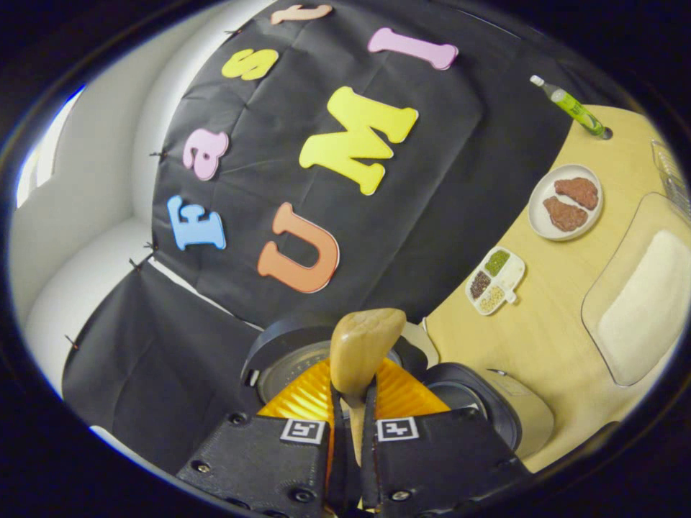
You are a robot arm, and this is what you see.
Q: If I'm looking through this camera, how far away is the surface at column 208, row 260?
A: Depth: 93.7 cm.
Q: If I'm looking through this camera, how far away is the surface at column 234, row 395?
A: Depth: 74.9 cm.
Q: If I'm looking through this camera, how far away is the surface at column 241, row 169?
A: Depth: 75.2 cm.
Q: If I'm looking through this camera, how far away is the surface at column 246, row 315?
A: Depth: 99.0 cm.
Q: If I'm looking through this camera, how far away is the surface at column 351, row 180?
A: Depth: 70.8 cm.
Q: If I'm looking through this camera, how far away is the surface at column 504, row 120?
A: Depth: 46.6 cm.
